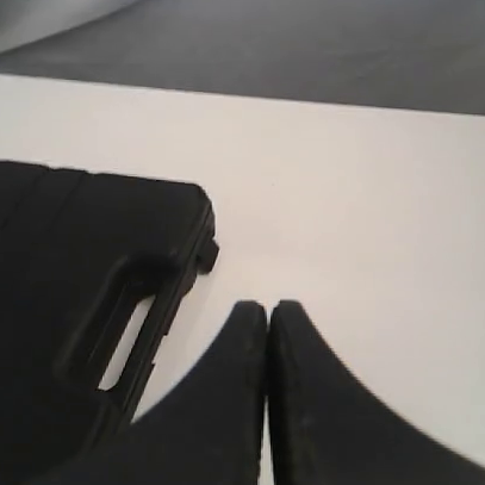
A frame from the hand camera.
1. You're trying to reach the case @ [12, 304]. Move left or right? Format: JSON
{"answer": "left"}
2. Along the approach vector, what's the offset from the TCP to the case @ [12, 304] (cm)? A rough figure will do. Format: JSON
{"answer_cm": 28}
